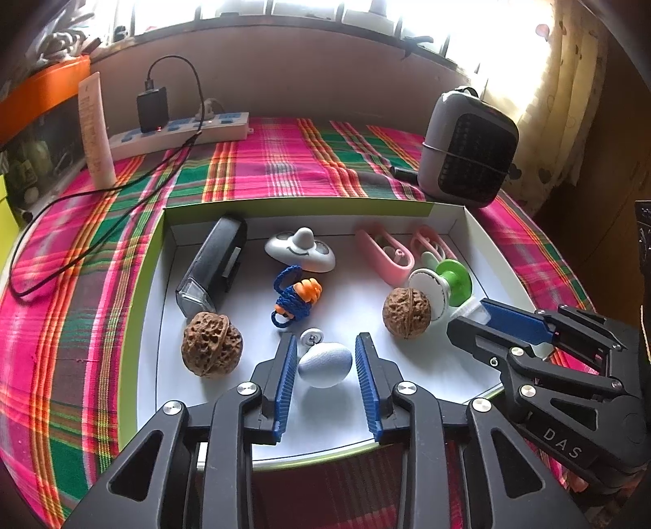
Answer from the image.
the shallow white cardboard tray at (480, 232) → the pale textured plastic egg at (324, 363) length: 16.7 cm
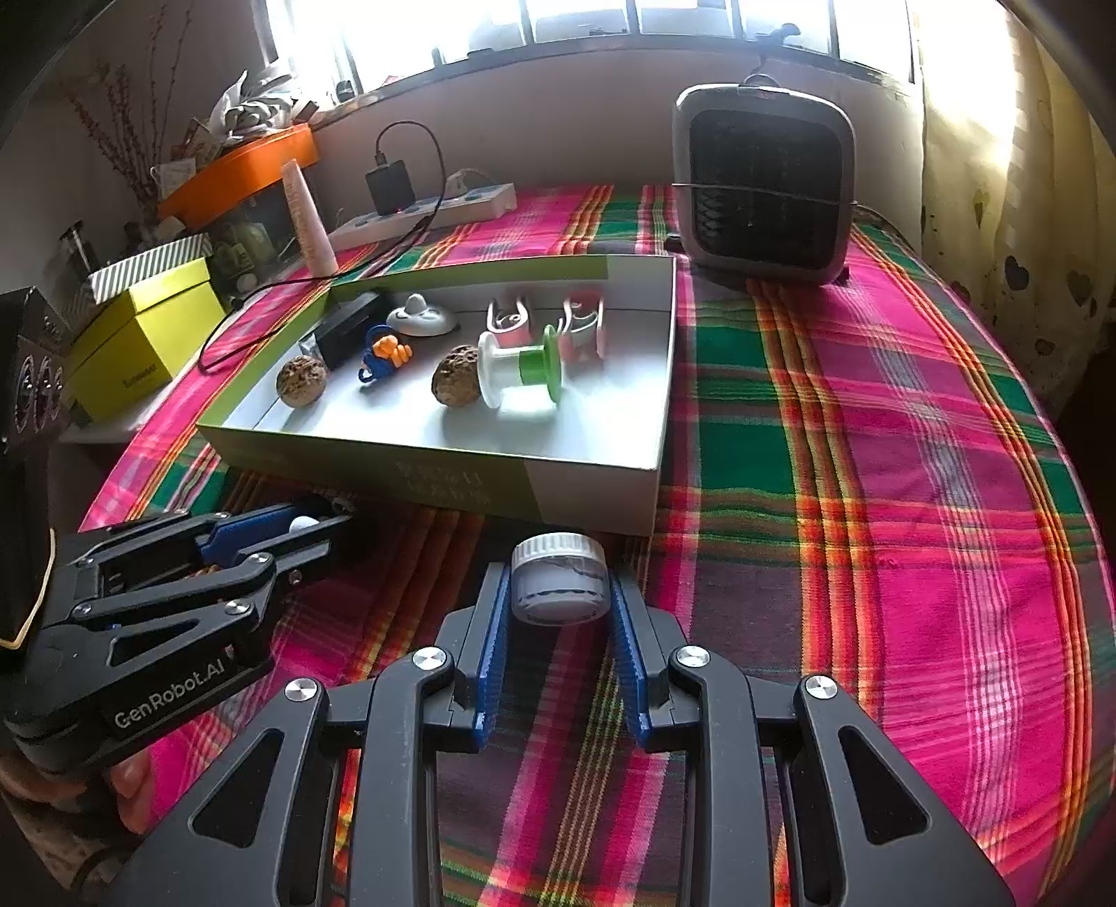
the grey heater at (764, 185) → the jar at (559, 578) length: 24.3 cm
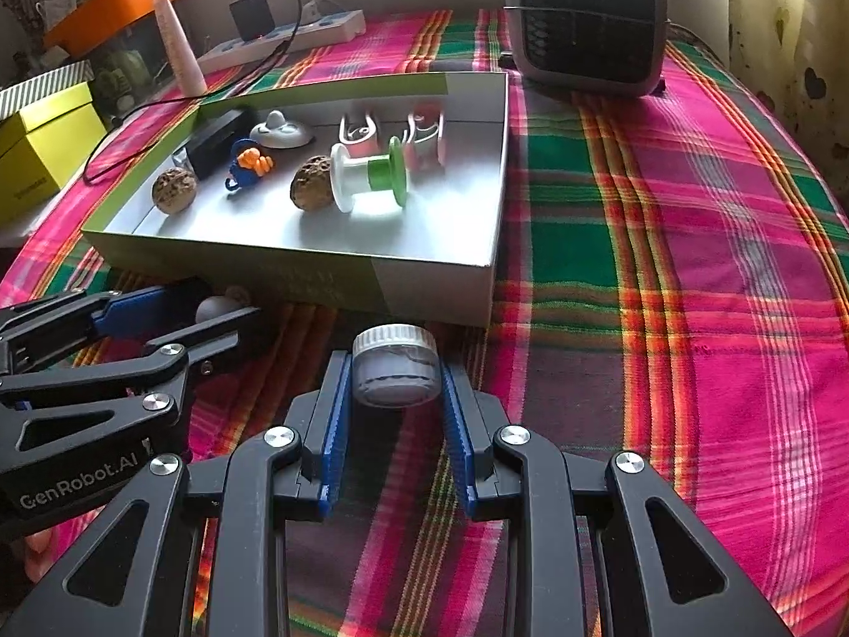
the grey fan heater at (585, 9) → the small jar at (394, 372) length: 24.5 cm
